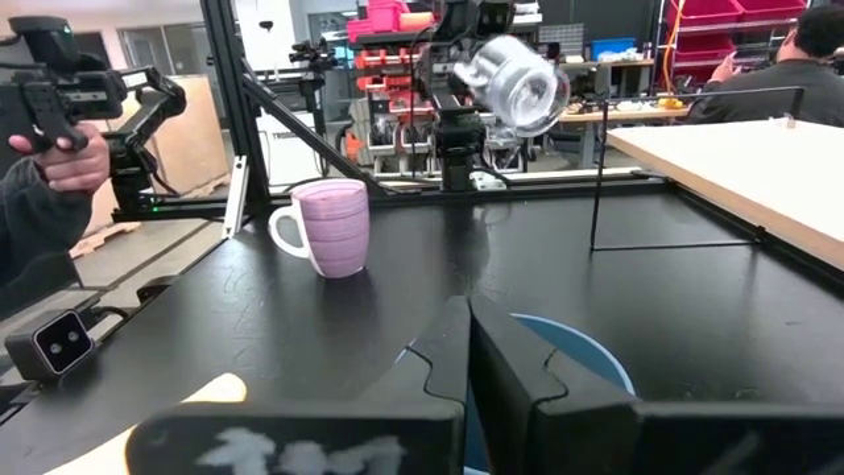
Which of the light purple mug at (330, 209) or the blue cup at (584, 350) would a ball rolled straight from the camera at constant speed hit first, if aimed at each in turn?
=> the blue cup
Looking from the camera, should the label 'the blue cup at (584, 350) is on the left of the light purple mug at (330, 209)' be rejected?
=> yes
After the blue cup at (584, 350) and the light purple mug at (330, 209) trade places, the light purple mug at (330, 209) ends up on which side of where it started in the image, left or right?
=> right
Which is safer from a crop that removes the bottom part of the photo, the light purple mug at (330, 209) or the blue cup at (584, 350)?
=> the light purple mug
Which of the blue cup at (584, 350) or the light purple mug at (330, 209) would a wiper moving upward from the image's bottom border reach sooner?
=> the blue cup
